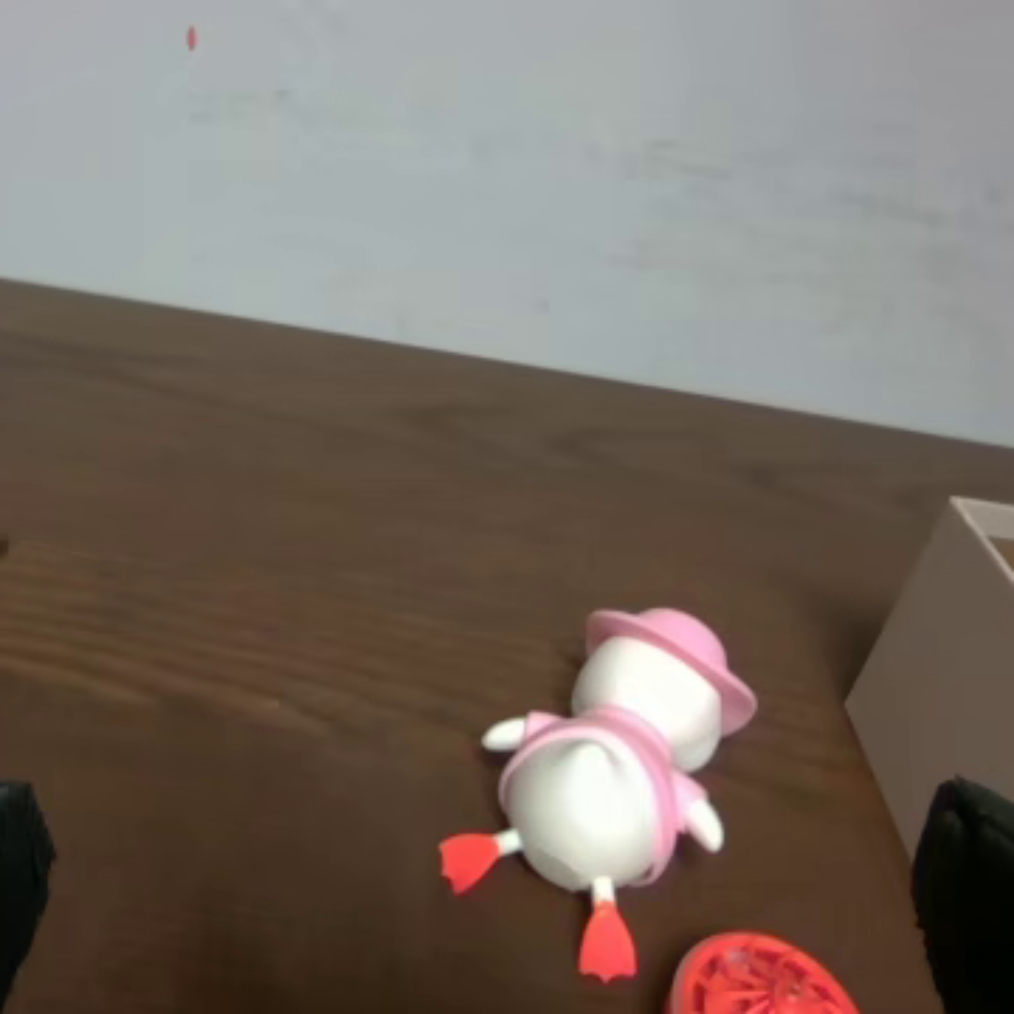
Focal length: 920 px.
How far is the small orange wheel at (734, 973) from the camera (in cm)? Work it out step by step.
Actual span ≈ 4.2 cm
Endpoints: (677, 973), (829, 973)
Span in pixels = 829 − 677 = 152 px
Depth = focal length × actual span ÷ span in pixels = 920 × 4.2 ÷ 152 = 25.4 cm
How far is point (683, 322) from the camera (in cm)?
59.4
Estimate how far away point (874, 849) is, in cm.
31.5
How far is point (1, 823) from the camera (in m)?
0.090
